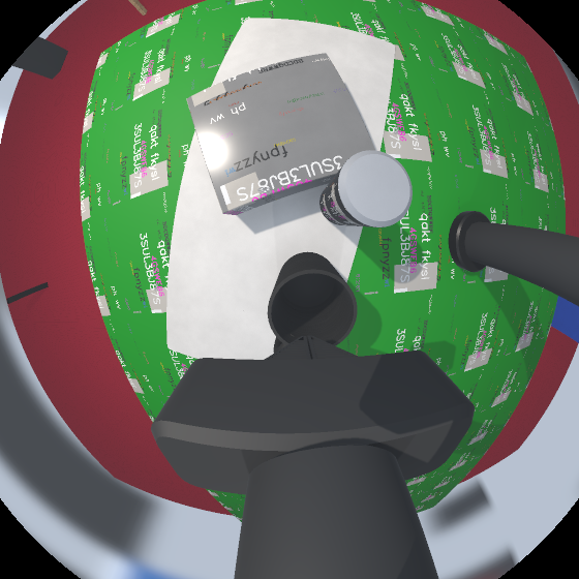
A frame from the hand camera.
Which is the more faraway one, the box at pixel (276, 131) or the can at pixel (367, 191)?
The box is the more distant one.
Depth of the mug at pixel (310, 302) from the viewer?
I'd say 28.4 cm.
Of the surface at (486, 403) and the surface at (163, 101), which has the smaller depth?
The surface at (163, 101) is closer.
which is deeper the surface at (109, 174) or the surface at (491, 368)
The surface at (491, 368), I'd say.
Give me the range from the camera to the surface at (177, 335).
I'd estimate 31.3 cm.
